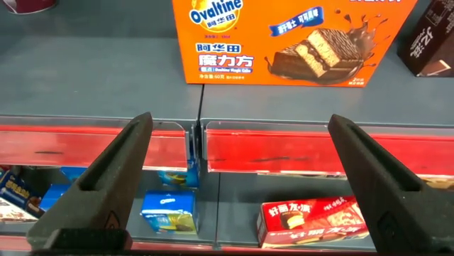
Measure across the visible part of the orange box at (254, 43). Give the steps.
Physical span ≈ 17.7 cm
Edge pixels: (179, 43), (391, 43)
Apparent span = 391 - 179 = 212 px
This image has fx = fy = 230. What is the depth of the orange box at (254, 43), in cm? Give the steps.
Distance = focal length * physical span / apparent span = 230 * 17.7 / 212 = 19.2 cm
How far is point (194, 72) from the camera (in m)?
0.221
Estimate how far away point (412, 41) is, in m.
0.239
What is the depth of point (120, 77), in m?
0.239
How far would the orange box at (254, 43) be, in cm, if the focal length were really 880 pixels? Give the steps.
Distance = focal length * physical span / apparent span = 880 * 17.7 / 212 = 73.5 cm
